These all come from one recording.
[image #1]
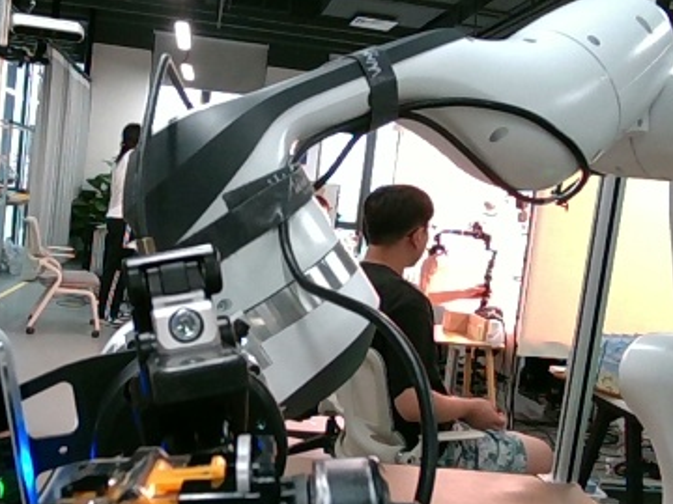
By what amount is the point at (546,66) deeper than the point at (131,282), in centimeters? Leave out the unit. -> 27.2
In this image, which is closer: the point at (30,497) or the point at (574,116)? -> point at (30,497)
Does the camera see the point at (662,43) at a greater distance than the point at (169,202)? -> Yes.
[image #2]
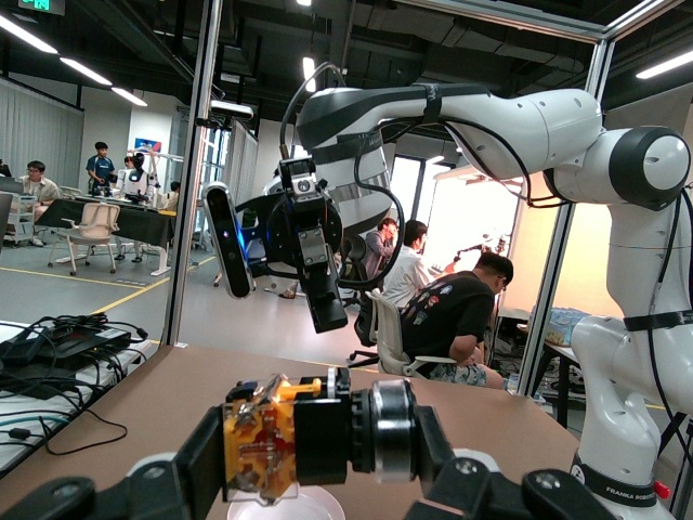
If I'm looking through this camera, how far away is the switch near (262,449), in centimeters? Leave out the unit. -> 14.0
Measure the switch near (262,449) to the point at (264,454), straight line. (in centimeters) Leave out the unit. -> 0.2
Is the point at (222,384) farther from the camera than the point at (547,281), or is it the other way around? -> point at (547,281)
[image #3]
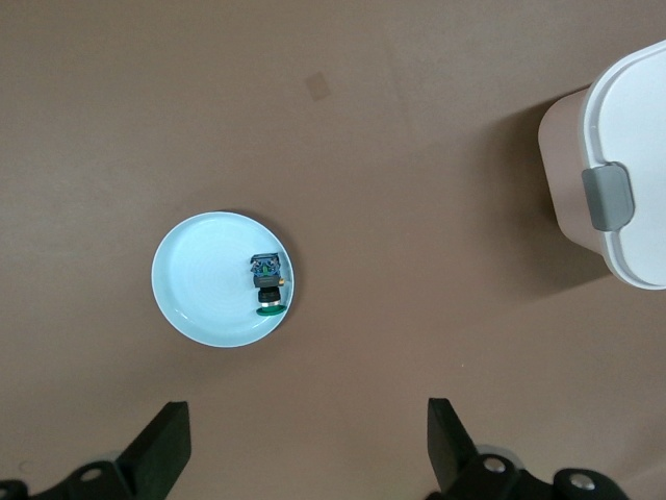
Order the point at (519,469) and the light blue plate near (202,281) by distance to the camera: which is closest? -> point at (519,469)
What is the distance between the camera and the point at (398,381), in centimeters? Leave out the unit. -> 58.6
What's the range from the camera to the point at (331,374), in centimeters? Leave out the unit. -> 57.9
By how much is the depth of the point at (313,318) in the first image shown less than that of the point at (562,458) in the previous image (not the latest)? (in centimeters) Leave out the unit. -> 59.4
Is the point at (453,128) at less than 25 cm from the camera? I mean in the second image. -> No.
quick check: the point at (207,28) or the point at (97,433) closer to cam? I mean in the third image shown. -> point at (207,28)
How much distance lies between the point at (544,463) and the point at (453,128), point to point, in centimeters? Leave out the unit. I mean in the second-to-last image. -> 86.7
